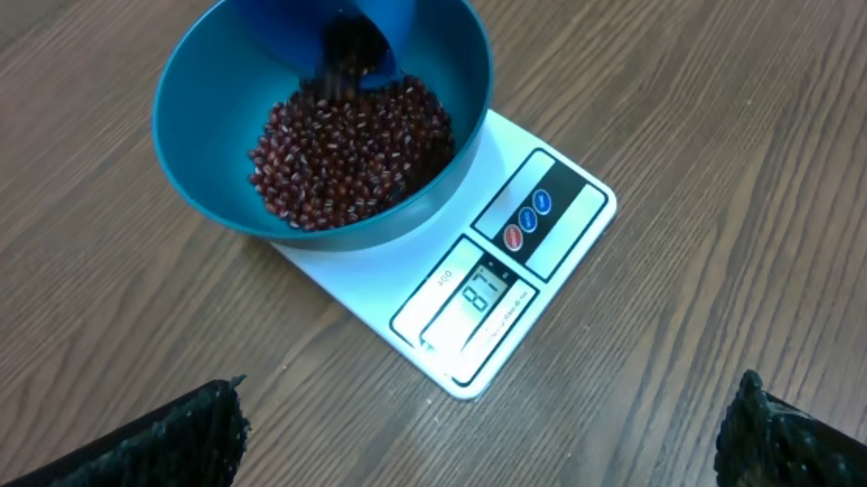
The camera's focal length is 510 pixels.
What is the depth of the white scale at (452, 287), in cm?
30.7
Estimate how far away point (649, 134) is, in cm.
34.0
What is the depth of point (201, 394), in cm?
8.5
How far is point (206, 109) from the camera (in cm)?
27.5
